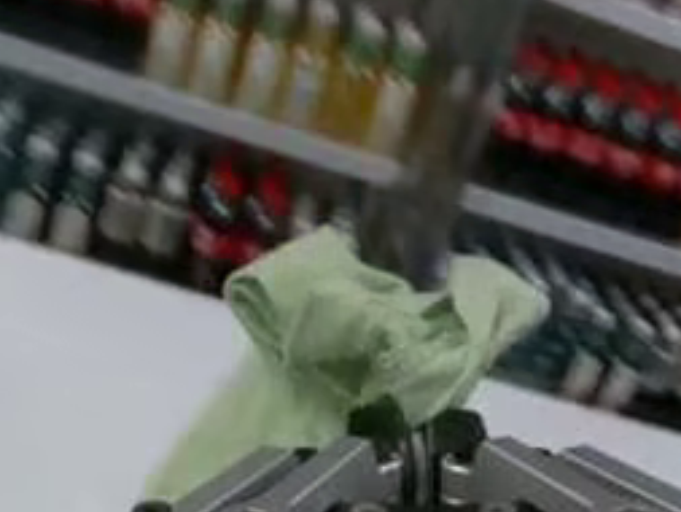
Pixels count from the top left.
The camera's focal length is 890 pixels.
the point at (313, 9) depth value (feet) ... 4.5
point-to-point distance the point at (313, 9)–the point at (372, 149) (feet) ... 0.8
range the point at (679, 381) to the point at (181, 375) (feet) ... 4.2
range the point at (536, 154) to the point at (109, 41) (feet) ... 2.3
